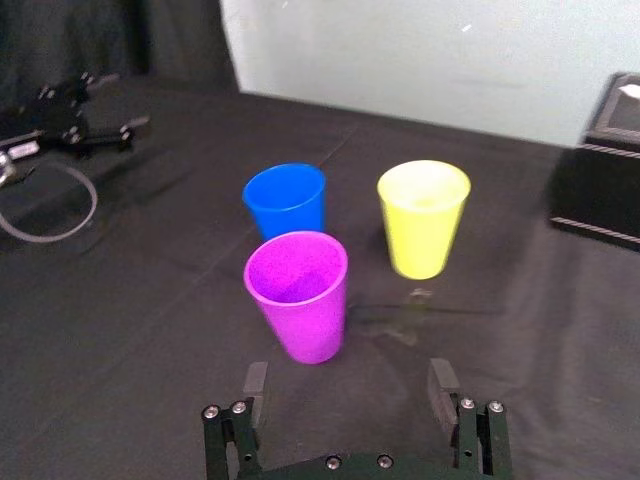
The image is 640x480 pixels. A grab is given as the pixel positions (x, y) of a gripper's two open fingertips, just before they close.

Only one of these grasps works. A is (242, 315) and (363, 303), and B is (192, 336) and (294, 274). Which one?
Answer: A

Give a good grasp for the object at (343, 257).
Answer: [[240, 312], [364, 280]]

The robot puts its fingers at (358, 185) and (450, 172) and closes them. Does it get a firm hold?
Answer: No

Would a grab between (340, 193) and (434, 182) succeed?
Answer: No

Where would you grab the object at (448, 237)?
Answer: [[366, 213], [477, 218]]

